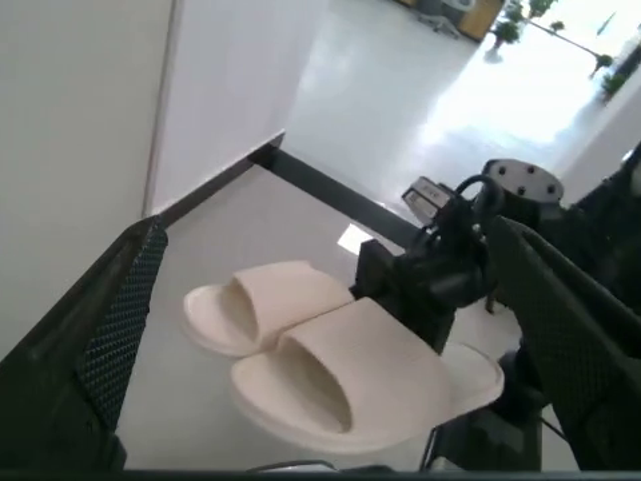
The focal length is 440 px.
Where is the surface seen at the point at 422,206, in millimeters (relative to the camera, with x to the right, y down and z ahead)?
(80, -26, 349)

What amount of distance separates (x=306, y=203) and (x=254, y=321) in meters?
1.212

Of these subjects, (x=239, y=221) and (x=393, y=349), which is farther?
(x=239, y=221)

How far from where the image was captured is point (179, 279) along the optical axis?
1.097 m

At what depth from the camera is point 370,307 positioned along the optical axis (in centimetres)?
33.6

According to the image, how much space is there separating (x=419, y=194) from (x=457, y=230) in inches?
1.64

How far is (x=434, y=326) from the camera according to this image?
0.329 m

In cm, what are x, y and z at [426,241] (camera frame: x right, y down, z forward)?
(8.3, 0.1, 34.7)

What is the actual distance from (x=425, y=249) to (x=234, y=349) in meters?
0.165

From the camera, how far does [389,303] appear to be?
1.148 ft

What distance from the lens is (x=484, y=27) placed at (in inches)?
172.84

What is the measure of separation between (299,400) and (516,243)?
0.692 ft

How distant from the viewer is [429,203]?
34.7cm

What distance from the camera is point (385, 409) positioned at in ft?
0.916

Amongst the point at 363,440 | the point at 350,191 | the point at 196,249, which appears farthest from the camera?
the point at 350,191

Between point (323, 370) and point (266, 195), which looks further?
point (266, 195)

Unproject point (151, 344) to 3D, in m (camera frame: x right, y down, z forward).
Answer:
(-0.359, 0.221, 0.905)

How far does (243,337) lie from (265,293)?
3.7 cm

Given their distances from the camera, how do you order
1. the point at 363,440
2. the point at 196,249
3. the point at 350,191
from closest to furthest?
the point at 363,440, the point at 196,249, the point at 350,191

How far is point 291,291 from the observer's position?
340 mm

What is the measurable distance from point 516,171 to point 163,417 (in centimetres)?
75.9

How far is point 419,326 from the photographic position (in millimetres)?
335

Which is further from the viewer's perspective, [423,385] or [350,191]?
[350,191]
